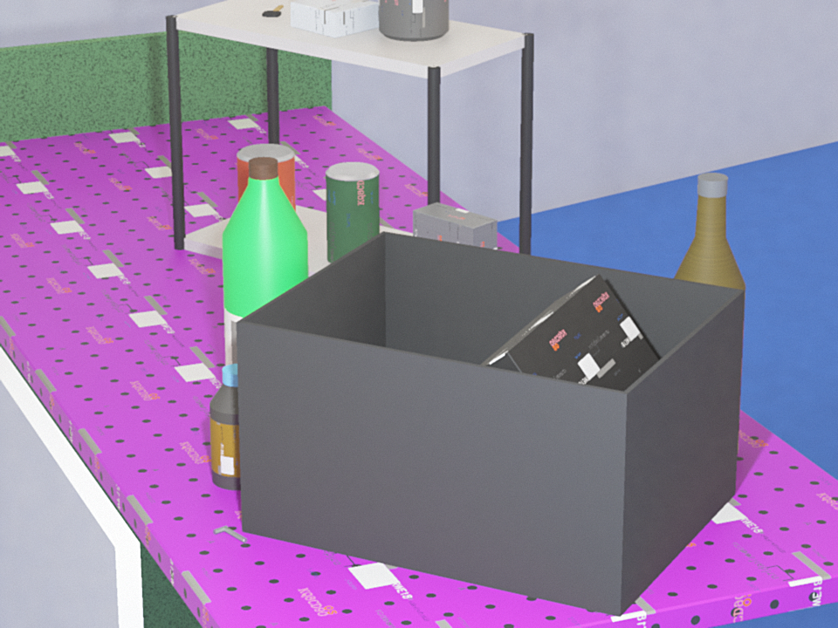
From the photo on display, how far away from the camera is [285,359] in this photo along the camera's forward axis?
240.9 centimetres

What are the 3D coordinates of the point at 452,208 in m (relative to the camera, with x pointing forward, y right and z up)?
(2.910, 0.038, 0.121)

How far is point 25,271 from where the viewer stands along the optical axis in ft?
10.528

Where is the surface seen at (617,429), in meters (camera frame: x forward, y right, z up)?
(2.267, 0.176, -0.103)

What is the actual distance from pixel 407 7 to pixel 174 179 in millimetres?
411

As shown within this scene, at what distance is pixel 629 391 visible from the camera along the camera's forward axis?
225.8 centimetres

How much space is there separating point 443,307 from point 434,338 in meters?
0.038

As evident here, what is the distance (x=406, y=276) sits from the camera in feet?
8.762

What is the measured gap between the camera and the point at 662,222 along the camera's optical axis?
621.3cm

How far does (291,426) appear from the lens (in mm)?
2430

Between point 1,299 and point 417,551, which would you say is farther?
point 1,299

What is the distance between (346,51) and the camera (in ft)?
9.938

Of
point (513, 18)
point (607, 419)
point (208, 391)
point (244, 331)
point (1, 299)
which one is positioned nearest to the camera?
point (607, 419)

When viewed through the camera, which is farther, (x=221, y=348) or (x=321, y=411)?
(x=221, y=348)

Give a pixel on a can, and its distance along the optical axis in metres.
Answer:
(351, 207), 3.136 metres

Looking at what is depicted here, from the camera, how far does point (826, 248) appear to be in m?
6.036

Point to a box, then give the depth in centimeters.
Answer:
[334,17], 307.2 centimeters

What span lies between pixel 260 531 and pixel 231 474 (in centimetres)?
11.3

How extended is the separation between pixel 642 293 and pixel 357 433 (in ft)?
1.133
